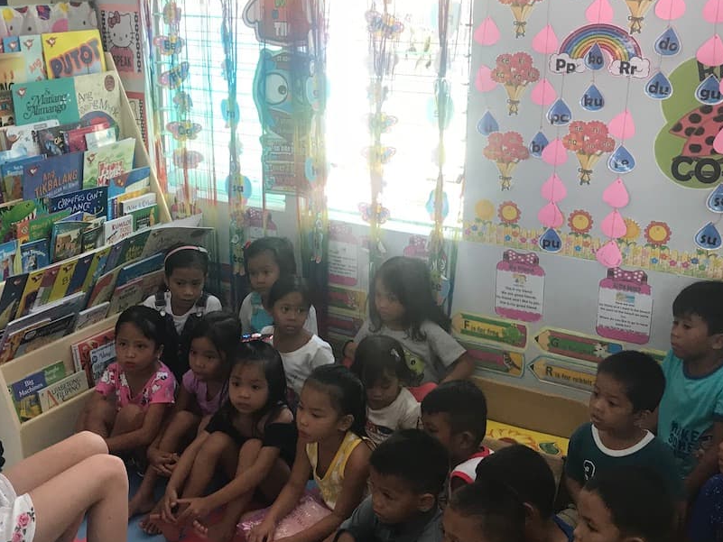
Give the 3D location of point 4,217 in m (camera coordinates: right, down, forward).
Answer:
(-1.07, -0.16, 2.58)

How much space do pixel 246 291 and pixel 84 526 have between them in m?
1.08

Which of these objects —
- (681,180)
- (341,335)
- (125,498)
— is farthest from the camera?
(341,335)

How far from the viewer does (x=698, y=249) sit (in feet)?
8.53

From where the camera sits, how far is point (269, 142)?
313 centimetres

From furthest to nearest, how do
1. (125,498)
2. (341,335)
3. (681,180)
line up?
1. (341,335)
2. (681,180)
3. (125,498)

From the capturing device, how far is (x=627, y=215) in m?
2.67

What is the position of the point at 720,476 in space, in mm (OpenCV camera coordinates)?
(862, 495, 2140)

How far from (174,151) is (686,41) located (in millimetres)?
1853

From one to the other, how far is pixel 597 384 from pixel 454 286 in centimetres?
78

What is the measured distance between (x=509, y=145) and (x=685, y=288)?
683 millimetres

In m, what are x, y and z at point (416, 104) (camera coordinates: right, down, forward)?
(0.18, -0.55, 2.88)

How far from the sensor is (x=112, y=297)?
298cm

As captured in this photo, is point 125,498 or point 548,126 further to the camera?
point 548,126

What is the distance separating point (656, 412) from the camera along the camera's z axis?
2.60 meters

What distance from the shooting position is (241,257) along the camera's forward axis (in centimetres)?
332

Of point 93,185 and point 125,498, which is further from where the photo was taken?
point 93,185

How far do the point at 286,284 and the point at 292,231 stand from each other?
1.43ft

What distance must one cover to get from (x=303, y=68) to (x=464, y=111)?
0.57m

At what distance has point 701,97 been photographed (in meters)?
2.49

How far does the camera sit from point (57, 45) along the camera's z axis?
291cm

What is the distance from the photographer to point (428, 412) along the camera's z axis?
237 cm
